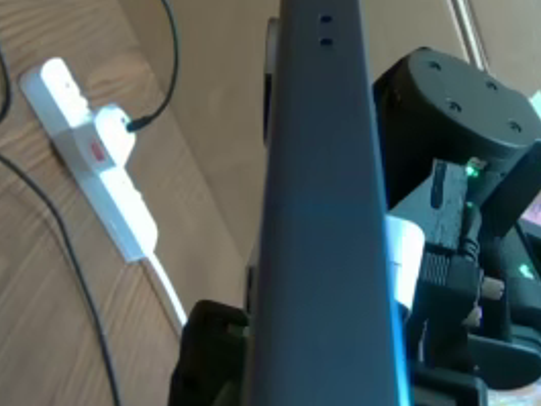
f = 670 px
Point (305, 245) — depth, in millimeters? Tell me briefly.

Relative to the camera, point (305, 245) sits at a depth of 78 millimeters.

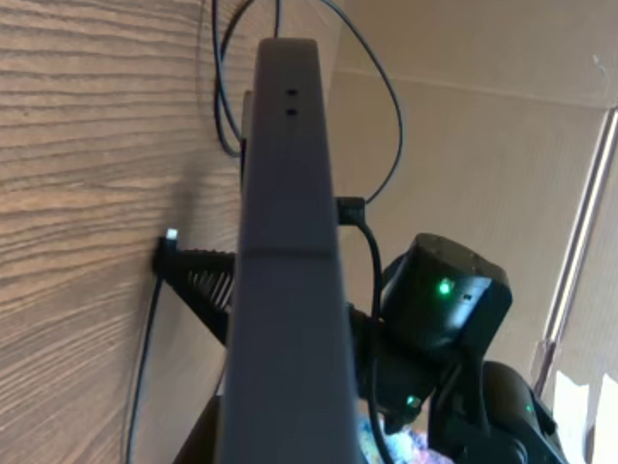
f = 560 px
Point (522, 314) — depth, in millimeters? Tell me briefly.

Relative to the camera, point (522, 314) sits at a depth of 978 millimeters.

